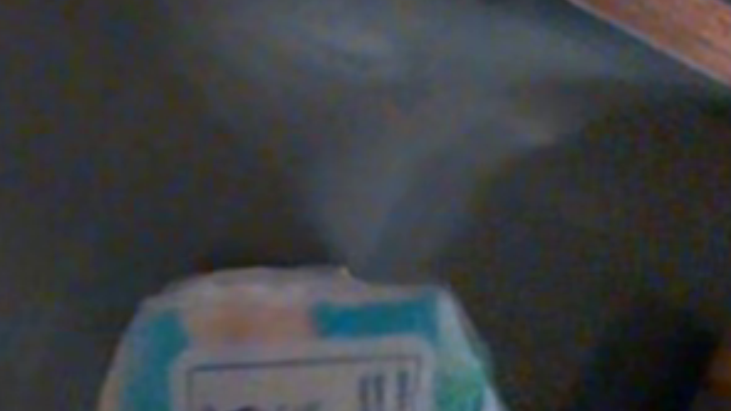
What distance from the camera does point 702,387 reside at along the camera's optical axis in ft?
0.365

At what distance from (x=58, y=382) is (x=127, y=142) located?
0.102 ft

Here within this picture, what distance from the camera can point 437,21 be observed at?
107 mm

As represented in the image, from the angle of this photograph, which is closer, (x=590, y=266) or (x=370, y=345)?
(x=370, y=345)

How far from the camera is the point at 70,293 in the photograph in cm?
9.7

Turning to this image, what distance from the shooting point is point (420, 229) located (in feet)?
0.355

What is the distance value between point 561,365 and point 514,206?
0.075ft

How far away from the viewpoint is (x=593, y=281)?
4.49 inches

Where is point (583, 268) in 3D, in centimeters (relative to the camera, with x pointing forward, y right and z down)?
(11.4, 3.0, 0.9)

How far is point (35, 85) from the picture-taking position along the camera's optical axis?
97 mm

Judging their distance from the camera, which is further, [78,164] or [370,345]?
[78,164]

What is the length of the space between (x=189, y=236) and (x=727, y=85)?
0.071 metres

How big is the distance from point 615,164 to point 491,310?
27 mm

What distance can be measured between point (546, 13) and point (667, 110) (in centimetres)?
2.3

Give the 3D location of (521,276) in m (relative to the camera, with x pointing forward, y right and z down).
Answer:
(0.112, 0.021, 0.010)

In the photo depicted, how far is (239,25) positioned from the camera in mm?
103

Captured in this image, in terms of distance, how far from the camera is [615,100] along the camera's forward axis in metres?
0.114

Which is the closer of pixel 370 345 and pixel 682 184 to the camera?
pixel 370 345

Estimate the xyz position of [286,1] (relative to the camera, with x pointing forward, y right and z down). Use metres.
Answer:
(0.104, -0.010, -0.026)

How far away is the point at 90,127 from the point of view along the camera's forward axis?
98 millimetres
